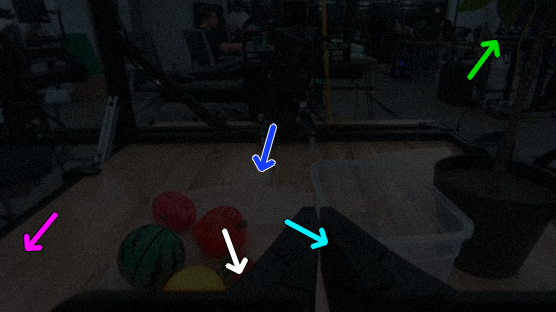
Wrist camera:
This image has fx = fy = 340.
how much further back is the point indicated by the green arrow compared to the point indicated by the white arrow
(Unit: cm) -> 425.3
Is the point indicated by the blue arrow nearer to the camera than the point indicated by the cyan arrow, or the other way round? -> point indicated by the cyan arrow
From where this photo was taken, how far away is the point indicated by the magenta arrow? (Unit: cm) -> 40.9
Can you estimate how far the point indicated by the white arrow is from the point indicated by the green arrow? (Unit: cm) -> 552.1
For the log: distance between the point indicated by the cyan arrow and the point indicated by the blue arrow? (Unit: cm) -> 53.2
